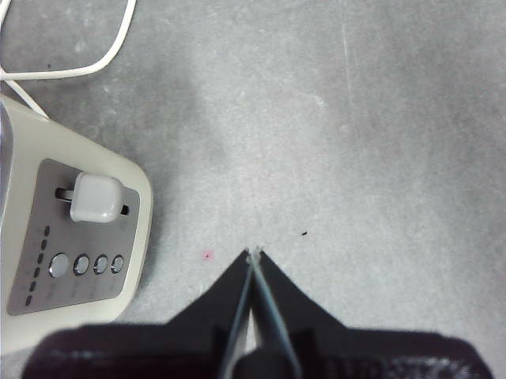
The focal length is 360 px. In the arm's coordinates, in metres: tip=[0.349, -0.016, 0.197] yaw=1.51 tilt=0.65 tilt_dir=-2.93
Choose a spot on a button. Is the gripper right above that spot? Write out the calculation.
Button: at (58, 266)
Spot straight below the gripper: (298, 270)
Gap right in the picture ≈ -0.128 m
Gap up in the picture ≈ -0.002 m
Picture right, in the arm's axes = (cos(yaw), sin(yaw)) = (cos(1.51), sin(1.51)) = (0.061, 0.998)
Picture up, in the arm's axes = (-sin(yaw), cos(yaw)) = (-0.998, 0.061)
Move = gap right × picture right + gap up × picture up = -0.128 × (0.061, 0.998) + (-0.002) × (-0.998, 0.061) = (-0.006, -0.128) m
Target = tip + move = (0.349, -0.016) + (-0.006, -0.128) = (0.343, -0.144) m
Length of the move = √((-0.006)² + (-0.128)²) = 0.128 m
Lined up (within 0.02 m)? 0.128 ≥ 0.02, so no
